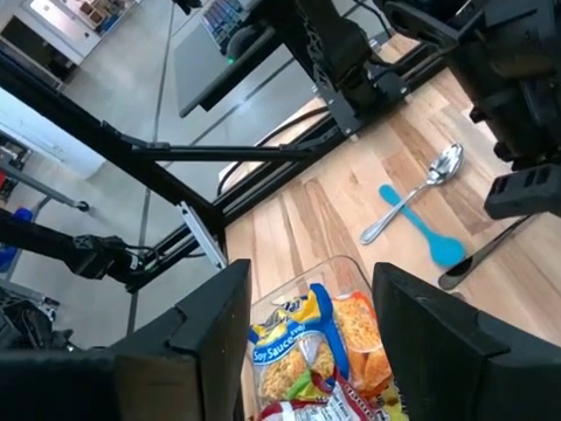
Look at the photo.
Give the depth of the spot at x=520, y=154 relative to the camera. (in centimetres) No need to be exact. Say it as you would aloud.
thirty-three centimetres
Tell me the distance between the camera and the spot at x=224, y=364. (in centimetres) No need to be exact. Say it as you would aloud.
eight centimetres
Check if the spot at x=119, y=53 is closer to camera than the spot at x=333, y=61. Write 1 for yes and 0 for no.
0
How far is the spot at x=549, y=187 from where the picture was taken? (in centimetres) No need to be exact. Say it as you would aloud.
twenty-eight centimetres
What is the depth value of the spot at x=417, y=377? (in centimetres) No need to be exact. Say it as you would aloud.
eight centimetres
